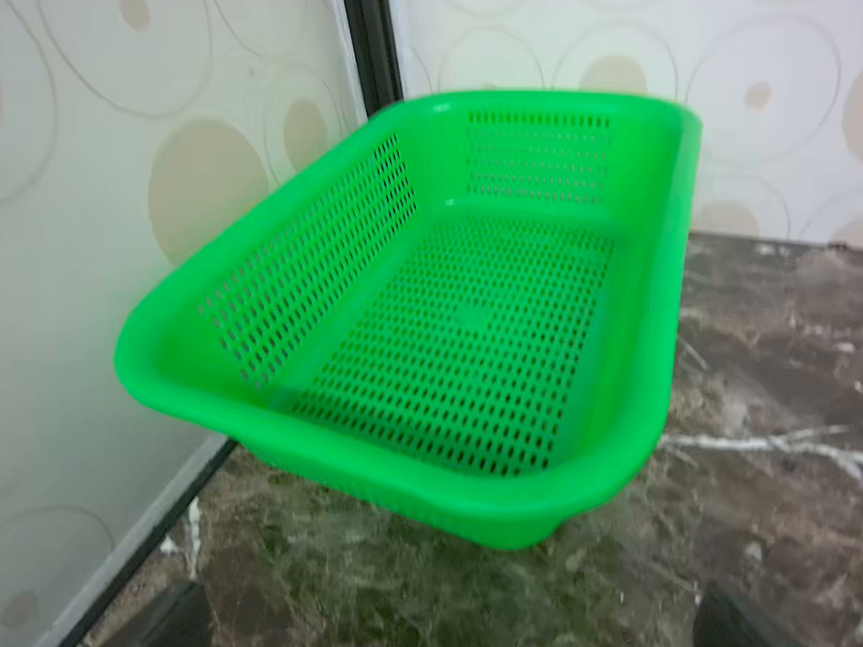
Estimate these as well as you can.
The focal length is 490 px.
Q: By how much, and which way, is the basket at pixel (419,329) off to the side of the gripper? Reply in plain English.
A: In the left-right direction, the basket is displaced from the claw by 0.7 inches to the left.
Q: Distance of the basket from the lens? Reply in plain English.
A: The camera sees the basket at a depth of 14.4 inches.
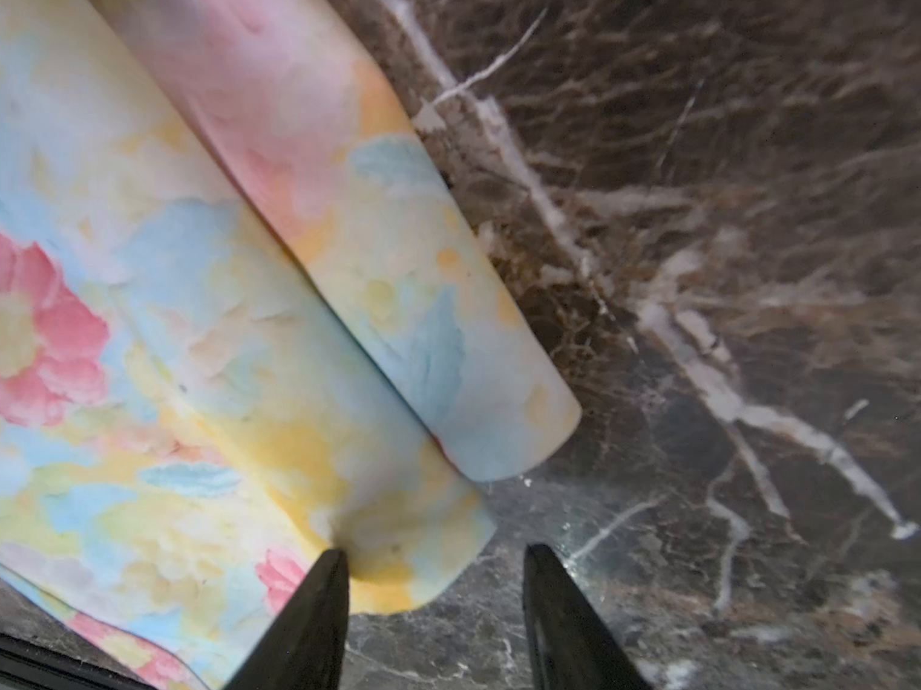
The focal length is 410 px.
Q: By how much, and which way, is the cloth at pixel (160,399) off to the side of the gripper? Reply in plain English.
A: In the left-right direction, the cloth at pixel (160,399) is displaced from the claw by 2.5 inches to the left.
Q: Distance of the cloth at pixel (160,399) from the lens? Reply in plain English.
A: The camera sees the cloth at pixel (160,399) at a depth of 3.7 inches.
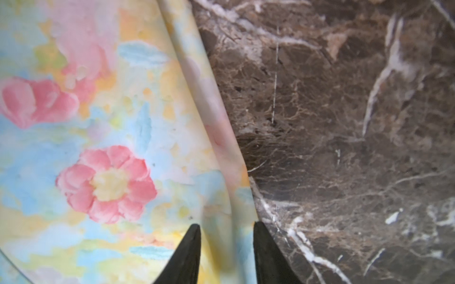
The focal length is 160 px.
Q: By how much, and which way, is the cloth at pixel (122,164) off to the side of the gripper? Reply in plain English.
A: In the left-right direction, the cloth is displaced from the claw by 2.5 inches to the left.
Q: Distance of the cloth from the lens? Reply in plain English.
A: The camera sees the cloth at a depth of 3.9 inches.
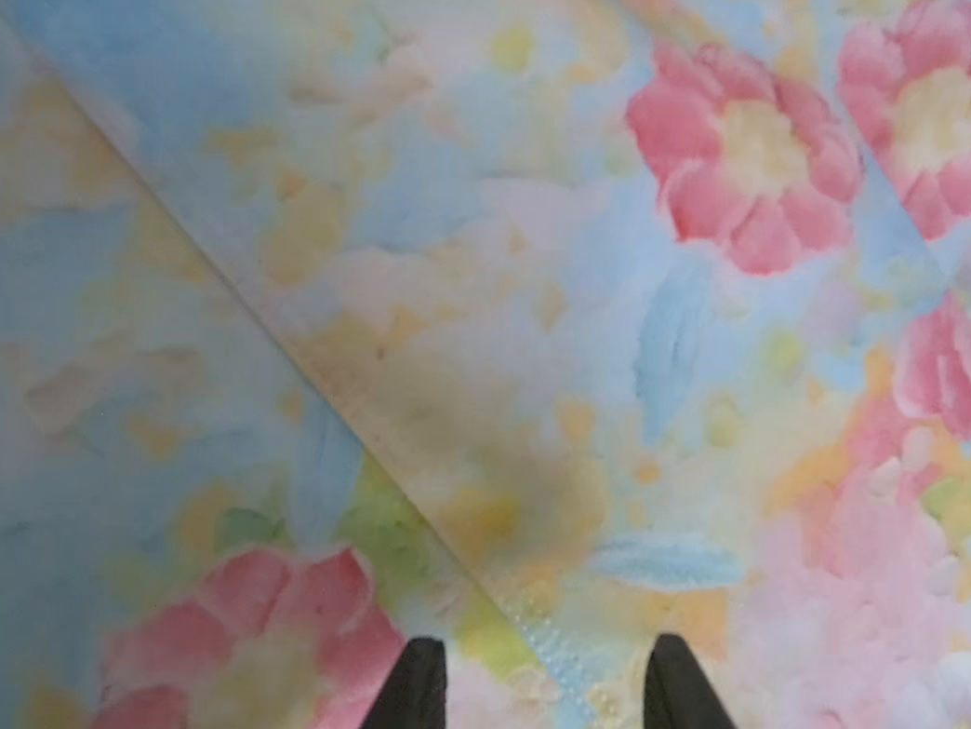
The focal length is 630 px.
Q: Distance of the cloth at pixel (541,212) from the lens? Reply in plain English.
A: The camera sees the cloth at a depth of 4.7 inches.
